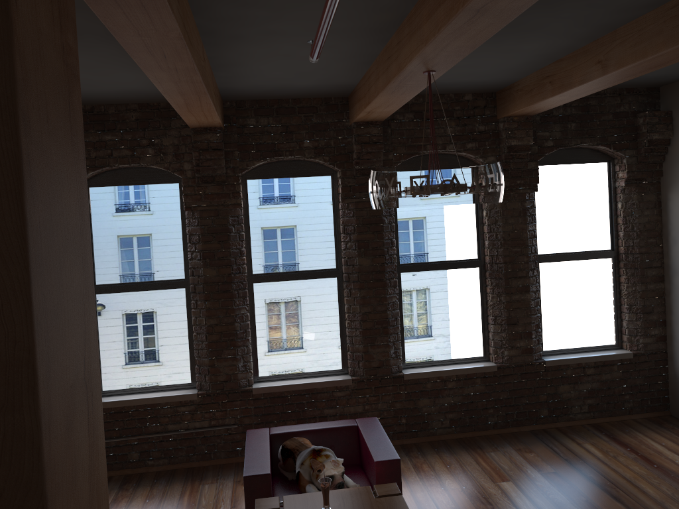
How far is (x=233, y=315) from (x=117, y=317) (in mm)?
1101

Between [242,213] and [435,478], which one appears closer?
[435,478]

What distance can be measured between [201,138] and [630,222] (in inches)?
172

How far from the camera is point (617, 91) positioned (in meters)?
5.93

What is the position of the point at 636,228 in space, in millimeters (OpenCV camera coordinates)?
(3059, 10, 6043)

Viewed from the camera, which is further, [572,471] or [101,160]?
[101,160]

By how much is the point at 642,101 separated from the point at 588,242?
1.53 m

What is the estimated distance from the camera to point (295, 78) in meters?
4.69

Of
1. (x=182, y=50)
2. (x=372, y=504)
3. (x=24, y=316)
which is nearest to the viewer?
(x=24, y=316)

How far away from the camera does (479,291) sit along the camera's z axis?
6008 millimetres

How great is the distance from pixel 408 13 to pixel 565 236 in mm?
3728

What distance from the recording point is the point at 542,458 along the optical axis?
207 inches

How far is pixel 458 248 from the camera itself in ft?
19.7

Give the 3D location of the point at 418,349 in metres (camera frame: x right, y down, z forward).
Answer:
(0.79, 1.24, 5.94)

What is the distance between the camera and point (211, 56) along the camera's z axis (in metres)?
3.90

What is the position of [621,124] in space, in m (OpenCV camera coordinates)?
(2.85, -1.04, 5.94)

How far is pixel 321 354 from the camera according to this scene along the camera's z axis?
581 centimetres

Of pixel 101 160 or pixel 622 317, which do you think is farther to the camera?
pixel 622 317

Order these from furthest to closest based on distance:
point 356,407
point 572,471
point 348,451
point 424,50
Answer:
point 356,407 > point 572,471 > point 348,451 > point 424,50

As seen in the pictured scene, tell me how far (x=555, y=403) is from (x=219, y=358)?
11.2 ft

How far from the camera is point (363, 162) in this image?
5.52m

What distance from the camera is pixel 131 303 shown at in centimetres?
556

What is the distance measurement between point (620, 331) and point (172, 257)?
4.68m
